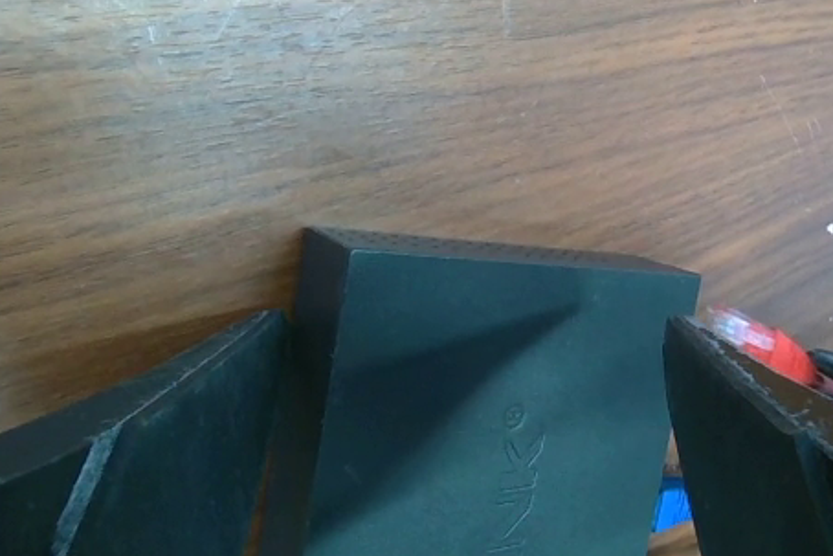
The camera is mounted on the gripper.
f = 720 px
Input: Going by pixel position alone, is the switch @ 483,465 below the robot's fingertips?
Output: Yes.
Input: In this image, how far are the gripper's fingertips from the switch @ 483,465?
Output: I estimate 32 millimeters.
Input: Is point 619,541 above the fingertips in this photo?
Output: No.
